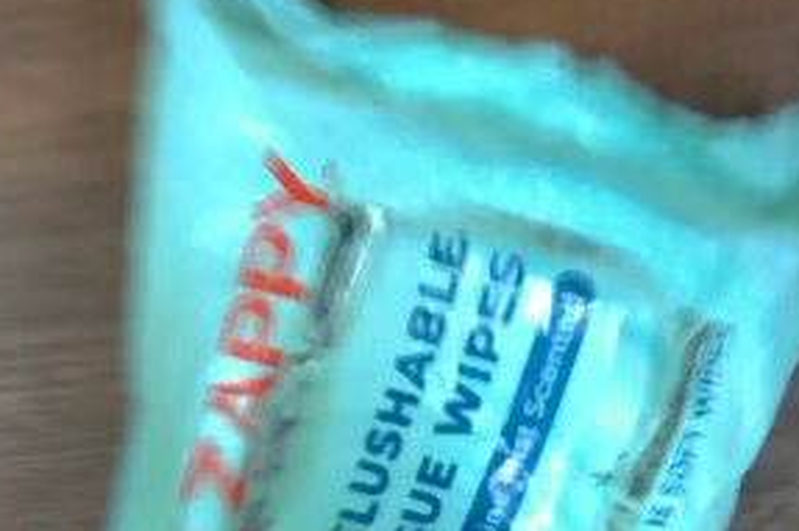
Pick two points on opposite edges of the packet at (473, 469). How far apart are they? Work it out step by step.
Physical size: about 7.1 cm
Edges: (134, 413), (730, 512)
Apparent size = sqrt((730 - 134)^2 + (512 - 413)^2) = 604 px
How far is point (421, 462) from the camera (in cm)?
8.8
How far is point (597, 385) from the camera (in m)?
0.088
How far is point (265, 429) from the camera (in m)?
0.087
